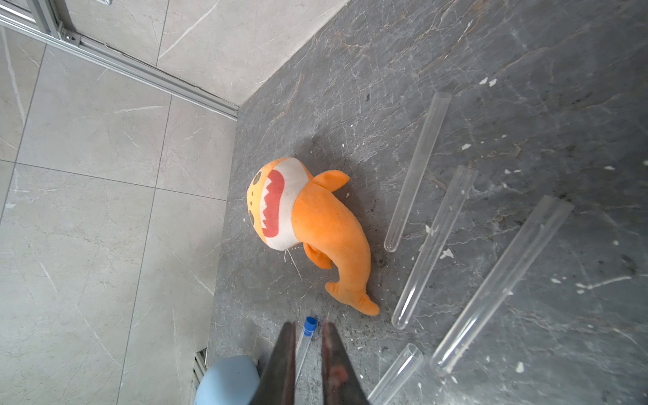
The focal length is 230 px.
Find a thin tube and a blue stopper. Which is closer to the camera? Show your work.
Thin tube: at (552, 210), depth ≈ 14.9 cm
Blue stopper: at (311, 322), depth ≈ 30.7 cm
Depths: 14.9 < 30.7
Closer to the camera: thin tube
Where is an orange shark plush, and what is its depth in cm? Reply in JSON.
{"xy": [295, 210], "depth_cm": 26.1}
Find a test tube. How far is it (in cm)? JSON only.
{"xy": [437, 110], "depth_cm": 21.3}
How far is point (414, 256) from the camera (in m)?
0.220
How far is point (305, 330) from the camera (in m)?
0.302
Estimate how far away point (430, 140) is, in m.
0.214
